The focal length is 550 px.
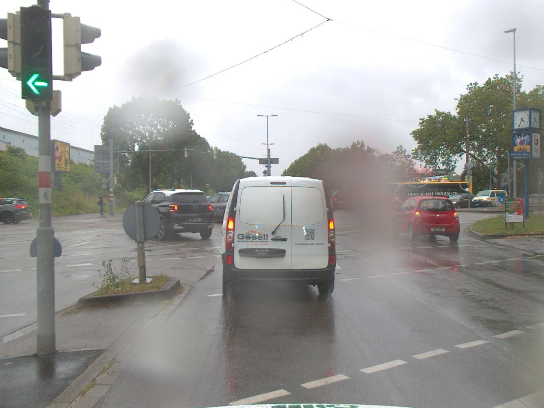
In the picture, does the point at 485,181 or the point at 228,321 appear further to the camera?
the point at 485,181

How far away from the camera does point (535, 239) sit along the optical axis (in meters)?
17.9

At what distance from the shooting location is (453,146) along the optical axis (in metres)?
74.0

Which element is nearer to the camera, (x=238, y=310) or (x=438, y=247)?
(x=238, y=310)

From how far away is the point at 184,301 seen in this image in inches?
304

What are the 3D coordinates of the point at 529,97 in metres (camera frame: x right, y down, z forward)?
(32.55, -12.79, 68.40)

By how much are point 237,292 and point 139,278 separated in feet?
6.51

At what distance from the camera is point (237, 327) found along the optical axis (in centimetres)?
761

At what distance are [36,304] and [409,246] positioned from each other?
1531 centimetres

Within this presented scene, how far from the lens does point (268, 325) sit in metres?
7.64

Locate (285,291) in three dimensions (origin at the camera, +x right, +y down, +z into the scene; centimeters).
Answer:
(20, 120, 791)

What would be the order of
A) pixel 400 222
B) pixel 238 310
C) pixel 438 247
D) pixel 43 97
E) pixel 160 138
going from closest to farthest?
1. pixel 43 97
2. pixel 238 310
3. pixel 438 247
4. pixel 400 222
5. pixel 160 138

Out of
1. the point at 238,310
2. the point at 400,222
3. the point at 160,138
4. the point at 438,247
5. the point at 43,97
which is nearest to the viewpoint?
the point at 43,97

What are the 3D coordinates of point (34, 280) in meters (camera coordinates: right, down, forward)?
(-2.18, 0.67, 5.10)

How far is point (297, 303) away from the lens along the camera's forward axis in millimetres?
7768

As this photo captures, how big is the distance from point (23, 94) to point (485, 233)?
1734cm

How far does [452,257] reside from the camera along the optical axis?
17.6m

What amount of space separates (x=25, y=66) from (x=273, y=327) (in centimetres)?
442

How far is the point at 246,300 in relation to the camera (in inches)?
303

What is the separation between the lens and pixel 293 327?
7.74 m

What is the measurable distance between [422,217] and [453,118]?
200ft

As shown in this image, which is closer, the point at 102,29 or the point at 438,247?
the point at 102,29

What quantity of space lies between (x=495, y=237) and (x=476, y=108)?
58413mm
